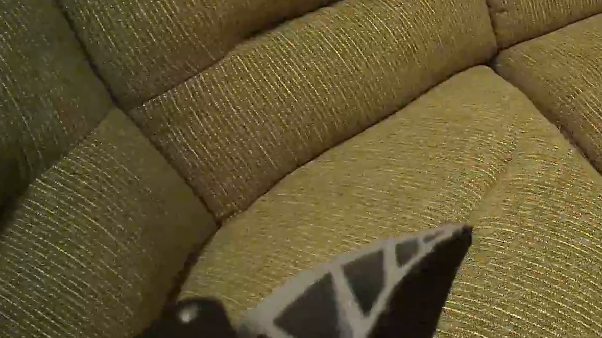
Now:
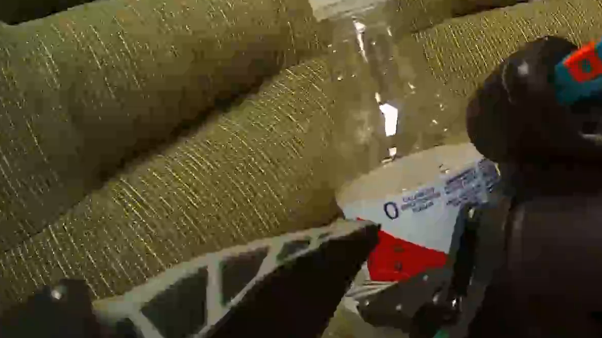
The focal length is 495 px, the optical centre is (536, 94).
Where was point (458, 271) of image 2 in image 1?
moved
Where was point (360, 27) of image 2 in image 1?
moved
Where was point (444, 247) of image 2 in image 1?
out of view
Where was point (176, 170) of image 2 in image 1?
out of view
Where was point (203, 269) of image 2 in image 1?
on the gripper
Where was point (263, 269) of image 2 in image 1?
on the gripper
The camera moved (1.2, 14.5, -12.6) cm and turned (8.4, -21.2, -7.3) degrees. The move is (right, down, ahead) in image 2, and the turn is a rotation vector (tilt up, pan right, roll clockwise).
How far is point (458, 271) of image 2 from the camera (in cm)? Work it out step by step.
Match in image 1: it moved, so can't triangulate
Depth by eye ≈ 16.2 cm
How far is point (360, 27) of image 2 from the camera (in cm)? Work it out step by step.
Match in image 1: it moved, so can't triangulate
Depth by eye ≈ 19.6 cm
